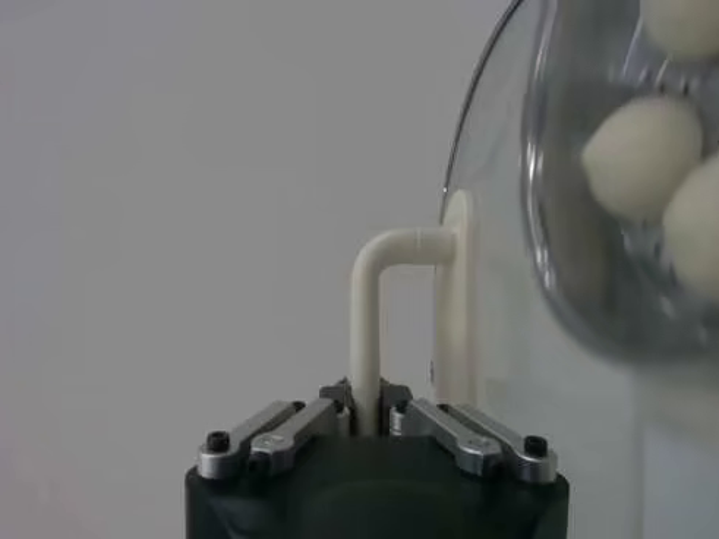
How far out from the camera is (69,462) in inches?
20.78

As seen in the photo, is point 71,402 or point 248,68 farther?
point 248,68

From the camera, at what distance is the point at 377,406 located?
0.22 metres

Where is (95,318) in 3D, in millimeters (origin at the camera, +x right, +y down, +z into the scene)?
(-307, 57, 548)

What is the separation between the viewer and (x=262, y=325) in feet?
1.82

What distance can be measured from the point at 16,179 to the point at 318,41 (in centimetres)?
40.2

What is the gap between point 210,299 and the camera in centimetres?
55.5

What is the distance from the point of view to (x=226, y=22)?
0.60 metres

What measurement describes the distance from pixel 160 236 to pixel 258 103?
19.9cm

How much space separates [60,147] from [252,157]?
234 mm

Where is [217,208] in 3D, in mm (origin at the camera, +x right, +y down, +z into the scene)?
(-169, -72, 567)

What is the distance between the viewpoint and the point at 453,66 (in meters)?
0.59

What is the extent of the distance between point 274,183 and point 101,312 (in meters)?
0.25

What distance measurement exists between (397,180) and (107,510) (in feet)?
1.64

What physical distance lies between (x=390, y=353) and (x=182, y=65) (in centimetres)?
43.3

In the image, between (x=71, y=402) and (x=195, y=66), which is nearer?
(x=71, y=402)

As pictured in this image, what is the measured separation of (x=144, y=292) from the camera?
55.3cm

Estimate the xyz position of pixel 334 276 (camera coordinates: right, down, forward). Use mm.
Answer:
(-30, 8, 563)

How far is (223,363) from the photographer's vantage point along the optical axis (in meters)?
0.55

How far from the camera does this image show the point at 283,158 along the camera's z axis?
1.892 feet
